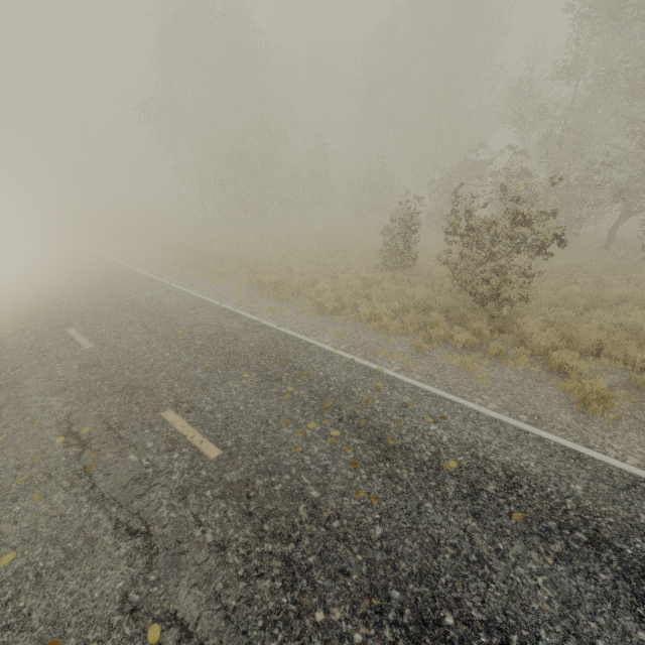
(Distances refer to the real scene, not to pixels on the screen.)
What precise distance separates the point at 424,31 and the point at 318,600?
1278 inches

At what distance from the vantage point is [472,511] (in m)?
3.96

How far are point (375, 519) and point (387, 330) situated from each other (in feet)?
18.2

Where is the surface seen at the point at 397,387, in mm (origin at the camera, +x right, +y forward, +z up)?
(1466, 6297, -1269)

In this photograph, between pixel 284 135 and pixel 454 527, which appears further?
pixel 284 135

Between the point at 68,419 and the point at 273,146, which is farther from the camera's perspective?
the point at 273,146

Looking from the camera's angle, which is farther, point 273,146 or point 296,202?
point 296,202

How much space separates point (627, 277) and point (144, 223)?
27.6 m

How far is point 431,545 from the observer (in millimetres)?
3592

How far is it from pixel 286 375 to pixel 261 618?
3934mm

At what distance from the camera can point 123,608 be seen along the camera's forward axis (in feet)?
10.2

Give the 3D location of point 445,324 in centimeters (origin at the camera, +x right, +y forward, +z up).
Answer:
(333, 870, -4)

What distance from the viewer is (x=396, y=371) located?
7.04m

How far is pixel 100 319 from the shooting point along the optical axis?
29.0 ft

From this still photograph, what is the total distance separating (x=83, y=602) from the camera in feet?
10.4

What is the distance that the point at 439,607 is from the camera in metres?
3.09

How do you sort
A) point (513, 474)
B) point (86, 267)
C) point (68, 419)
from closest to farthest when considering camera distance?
point (513, 474), point (68, 419), point (86, 267)

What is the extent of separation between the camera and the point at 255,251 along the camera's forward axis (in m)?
16.6

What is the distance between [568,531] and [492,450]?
4.09ft

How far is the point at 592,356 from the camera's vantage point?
24.9 ft

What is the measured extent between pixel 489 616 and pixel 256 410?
392 cm

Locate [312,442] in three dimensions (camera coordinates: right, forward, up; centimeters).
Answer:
(-15, 493, -184)

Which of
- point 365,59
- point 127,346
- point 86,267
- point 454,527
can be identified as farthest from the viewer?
point 365,59
